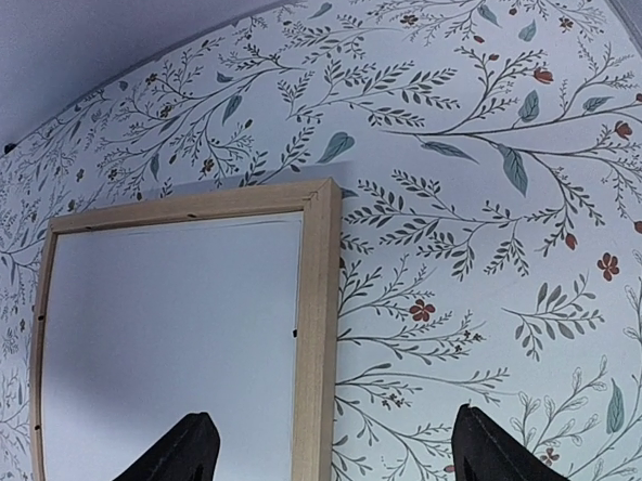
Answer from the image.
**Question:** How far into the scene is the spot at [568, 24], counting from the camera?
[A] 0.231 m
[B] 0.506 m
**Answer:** [A] 0.231 m

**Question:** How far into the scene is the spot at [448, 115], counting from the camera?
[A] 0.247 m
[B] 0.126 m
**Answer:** [A] 0.247 m

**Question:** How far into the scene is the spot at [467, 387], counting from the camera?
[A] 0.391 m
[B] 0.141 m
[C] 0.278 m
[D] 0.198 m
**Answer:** [D] 0.198 m

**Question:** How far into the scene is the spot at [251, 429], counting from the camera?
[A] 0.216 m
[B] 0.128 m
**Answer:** [A] 0.216 m

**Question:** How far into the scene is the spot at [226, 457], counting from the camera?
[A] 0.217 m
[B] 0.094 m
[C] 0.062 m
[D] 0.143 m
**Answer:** [A] 0.217 m

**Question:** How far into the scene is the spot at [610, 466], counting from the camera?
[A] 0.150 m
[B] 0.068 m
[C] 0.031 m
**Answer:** [A] 0.150 m

